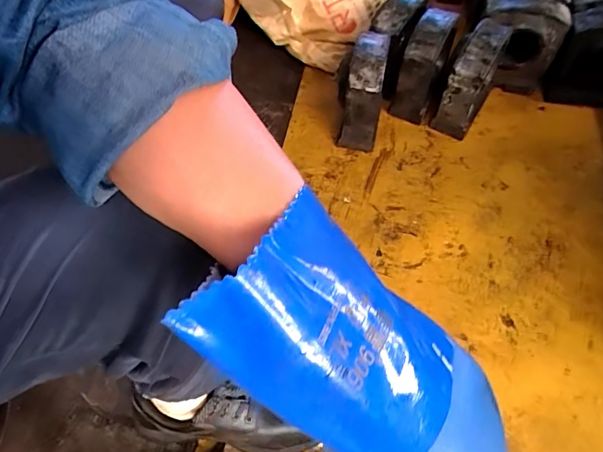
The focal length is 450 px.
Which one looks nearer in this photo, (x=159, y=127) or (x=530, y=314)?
(x=159, y=127)

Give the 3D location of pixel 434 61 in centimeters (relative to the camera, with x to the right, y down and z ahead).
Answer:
(25.2, -31.3, 84.8)

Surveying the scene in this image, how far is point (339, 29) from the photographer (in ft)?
3.820

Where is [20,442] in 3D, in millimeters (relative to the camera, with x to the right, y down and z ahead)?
(-399, 306, 633)

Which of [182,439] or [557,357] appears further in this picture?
[557,357]

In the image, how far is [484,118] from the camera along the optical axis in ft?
2.988

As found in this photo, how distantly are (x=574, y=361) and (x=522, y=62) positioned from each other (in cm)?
55.0

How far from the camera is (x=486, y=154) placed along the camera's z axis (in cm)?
89.5

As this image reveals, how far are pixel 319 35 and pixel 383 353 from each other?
44.44 inches

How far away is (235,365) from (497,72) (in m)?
0.929

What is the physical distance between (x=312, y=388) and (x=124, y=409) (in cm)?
59.0

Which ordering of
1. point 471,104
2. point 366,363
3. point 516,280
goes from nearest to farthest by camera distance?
point 366,363
point 516,280
point 471,104

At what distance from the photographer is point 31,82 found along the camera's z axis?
8.72 inches

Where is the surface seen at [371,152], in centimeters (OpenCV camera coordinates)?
(14.7, -15.3, 93.2)

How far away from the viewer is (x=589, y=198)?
0.809 metres

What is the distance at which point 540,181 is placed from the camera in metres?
0.849

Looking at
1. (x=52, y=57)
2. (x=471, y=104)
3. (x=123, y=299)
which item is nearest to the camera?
(x=52, y=57)

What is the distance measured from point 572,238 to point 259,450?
0.607m

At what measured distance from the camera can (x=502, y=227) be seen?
2.546 feet

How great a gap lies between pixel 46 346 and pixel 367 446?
245mm

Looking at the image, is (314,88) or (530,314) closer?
(530,314)

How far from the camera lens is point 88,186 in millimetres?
230

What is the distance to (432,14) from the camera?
33.06 inches
